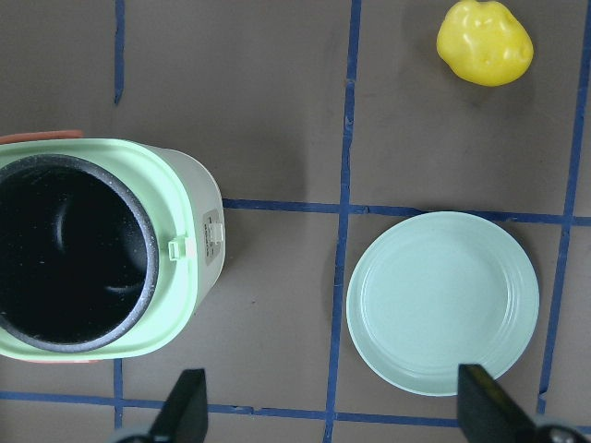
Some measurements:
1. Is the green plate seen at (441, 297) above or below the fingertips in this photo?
The green plate seen at (441, 297) appears above the fingertips in the photo.
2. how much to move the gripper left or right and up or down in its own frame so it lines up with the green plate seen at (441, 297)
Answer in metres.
The sideways and vertical offset from the gripper's axis to the green plate seen at (441, 297) is 0.14 m right and 0.05 m down.
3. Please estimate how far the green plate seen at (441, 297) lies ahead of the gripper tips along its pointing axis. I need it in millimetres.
The green plate seen at (441, 297) is 303 mm ahead.
